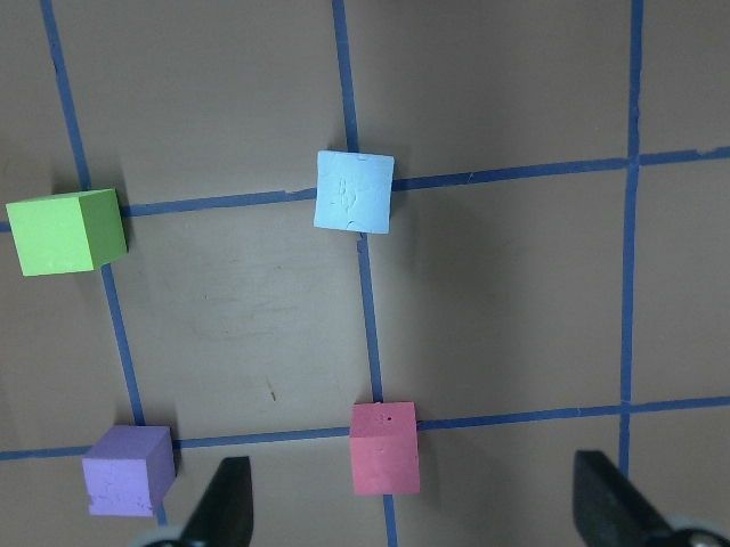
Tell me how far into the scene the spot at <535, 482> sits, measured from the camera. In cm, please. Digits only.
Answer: 53.4
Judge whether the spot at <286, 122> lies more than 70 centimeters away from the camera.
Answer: no
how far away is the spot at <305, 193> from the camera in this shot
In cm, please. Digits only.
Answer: 46.7
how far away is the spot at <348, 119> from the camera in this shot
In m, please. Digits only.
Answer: 0.450
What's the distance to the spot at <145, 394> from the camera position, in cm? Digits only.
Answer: 51.9
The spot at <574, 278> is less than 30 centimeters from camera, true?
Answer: no
